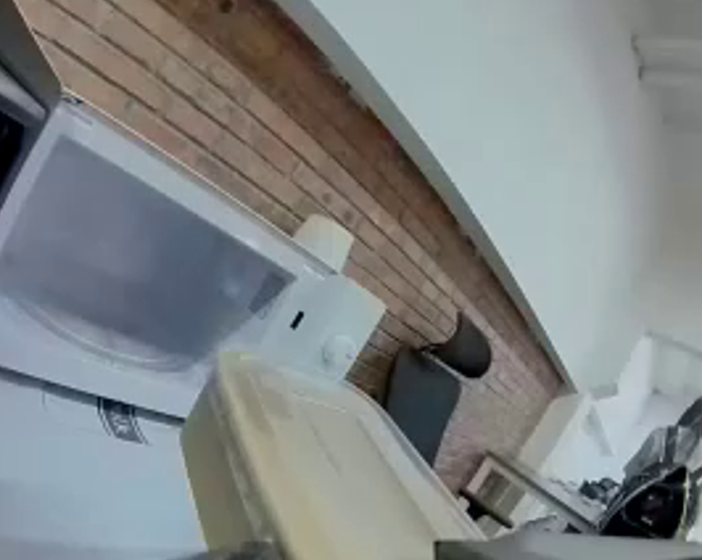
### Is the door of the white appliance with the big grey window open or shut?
It looks shut.

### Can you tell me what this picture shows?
It is a tilted view of a room with a white microwave-like appliance, a cream plastic bin, a dark chair and a brick-patterned surface beside a pale wall.

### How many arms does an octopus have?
An octopus has eight arms.

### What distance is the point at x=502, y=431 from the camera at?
223 cm

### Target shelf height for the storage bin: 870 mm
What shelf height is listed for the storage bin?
The listed shelf height is 870 mm.

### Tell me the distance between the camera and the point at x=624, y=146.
178 cm

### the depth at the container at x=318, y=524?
12 cm

